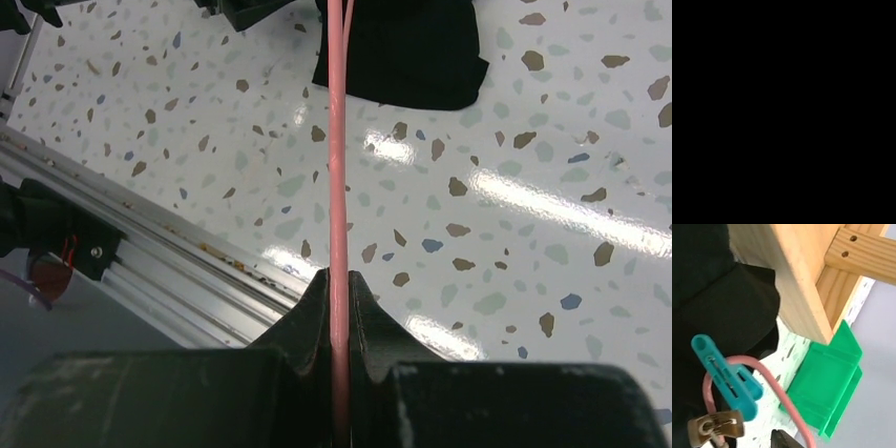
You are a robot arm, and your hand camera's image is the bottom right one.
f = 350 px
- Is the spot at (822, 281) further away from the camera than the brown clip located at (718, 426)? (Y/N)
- Y.
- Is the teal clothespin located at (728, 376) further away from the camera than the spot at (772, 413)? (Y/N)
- N.
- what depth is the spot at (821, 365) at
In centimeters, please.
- 56 cm.
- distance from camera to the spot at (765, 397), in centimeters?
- 48 cm.
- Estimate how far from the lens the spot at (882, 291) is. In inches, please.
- 33 in.
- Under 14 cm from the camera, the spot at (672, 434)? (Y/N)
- N.
